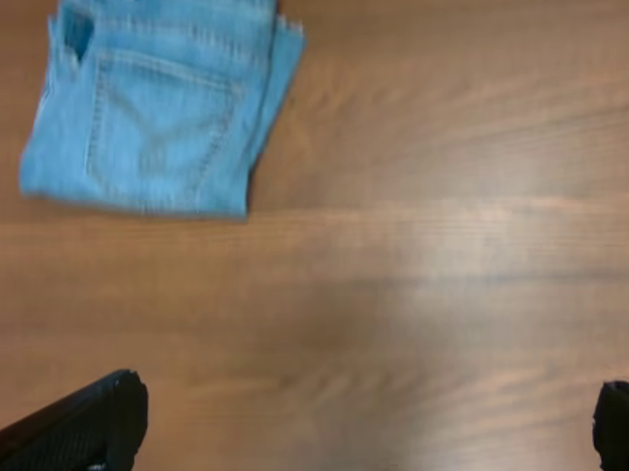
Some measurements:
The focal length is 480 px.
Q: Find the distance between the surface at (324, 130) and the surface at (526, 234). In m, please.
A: 0.225 m
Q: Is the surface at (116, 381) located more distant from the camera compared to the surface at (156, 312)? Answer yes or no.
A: No
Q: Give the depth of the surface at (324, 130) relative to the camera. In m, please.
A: 0.486 m
